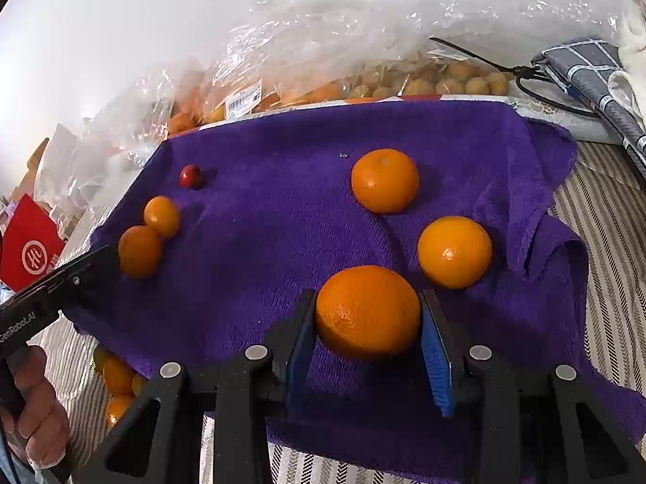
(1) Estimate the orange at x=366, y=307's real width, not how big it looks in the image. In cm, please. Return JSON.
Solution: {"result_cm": 4}
